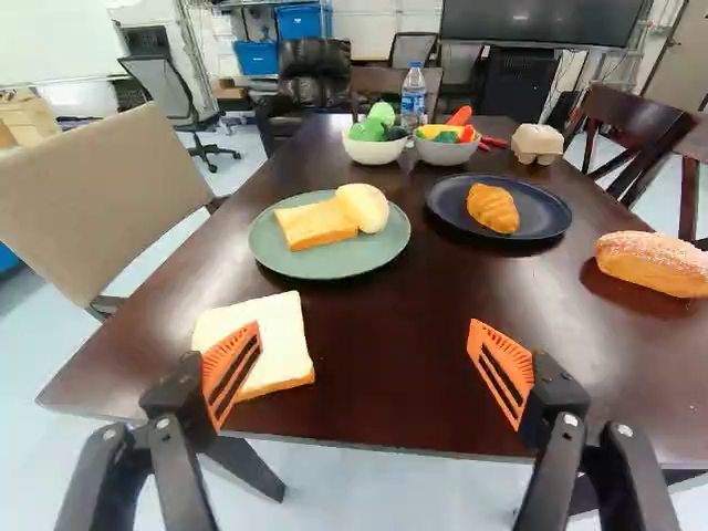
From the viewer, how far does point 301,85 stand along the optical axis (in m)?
2.593

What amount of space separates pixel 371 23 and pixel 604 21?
7.726 ft

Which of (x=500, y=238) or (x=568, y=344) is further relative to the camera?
(x=500, y=238)

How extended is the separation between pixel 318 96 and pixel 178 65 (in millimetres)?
2451

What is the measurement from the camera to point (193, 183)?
2.496 feet

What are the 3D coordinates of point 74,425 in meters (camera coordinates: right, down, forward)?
(-1.034, 0.529, 0.899)

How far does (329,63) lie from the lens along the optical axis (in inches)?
97.62

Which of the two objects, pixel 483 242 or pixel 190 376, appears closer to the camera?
pixel 190 376

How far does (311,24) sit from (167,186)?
9.928 ft

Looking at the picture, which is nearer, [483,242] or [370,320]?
[370,320]

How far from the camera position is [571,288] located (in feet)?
1.147

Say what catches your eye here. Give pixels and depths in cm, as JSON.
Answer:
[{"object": "croissant", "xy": [493, 207], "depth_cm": 44.0}, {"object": "dark plate", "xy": [553, 217], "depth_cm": 47.0}, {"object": "long roll", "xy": [653, 263], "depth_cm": 32.5}, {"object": "green plate", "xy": [332, 260], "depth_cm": 38.2}, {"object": "worktop", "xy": [422, 315], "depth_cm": 31.5}]

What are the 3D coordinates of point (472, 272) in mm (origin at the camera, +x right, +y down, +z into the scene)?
(153, -6, 372)

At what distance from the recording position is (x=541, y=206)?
19.93 inches

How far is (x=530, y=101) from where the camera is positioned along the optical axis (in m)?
2.996

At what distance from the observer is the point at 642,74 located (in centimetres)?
334.0

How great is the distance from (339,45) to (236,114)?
205.2 cm

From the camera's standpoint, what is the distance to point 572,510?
0.504 metres
